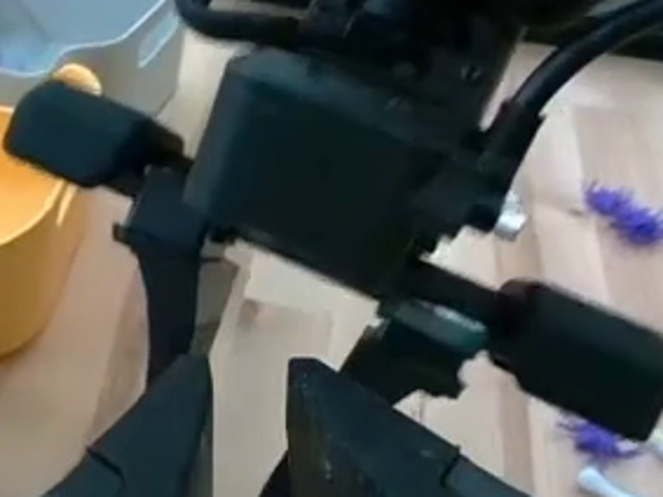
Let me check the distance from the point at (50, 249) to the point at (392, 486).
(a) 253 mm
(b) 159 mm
a

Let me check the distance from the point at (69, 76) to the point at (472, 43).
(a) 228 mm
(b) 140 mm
a

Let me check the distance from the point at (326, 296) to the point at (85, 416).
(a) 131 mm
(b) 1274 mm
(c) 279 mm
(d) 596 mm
a

